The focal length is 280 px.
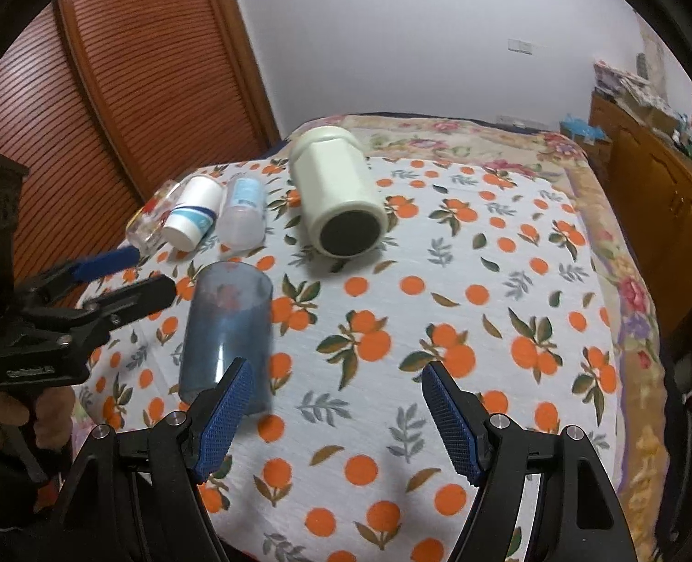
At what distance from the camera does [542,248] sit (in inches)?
9.49

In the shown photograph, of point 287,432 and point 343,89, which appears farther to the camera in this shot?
point 343,89

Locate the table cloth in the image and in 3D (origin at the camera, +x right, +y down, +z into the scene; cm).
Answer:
(483, 277), at (12.3, -0.4, 23.2)

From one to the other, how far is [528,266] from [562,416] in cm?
14.2

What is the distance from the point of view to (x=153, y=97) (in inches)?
25.77

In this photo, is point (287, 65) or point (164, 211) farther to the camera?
point (287, 65)

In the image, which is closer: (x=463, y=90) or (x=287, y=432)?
(x=287, y=432)

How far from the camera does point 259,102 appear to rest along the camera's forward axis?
4.007ft

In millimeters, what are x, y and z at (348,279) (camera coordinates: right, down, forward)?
(2, -1, 254)

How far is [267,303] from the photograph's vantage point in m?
0.207

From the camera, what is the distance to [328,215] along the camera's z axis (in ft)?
0.724

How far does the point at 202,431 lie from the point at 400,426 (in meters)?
0.137

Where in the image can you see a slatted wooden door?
(114, 98)

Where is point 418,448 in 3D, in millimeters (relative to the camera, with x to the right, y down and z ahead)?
(47, 107, 155)

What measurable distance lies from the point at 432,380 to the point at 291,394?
0.406ft

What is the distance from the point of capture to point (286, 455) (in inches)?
6.42

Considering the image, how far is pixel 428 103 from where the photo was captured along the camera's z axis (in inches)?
68.87

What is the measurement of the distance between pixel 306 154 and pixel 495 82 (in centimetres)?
204.4

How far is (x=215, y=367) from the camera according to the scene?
0.156 meters
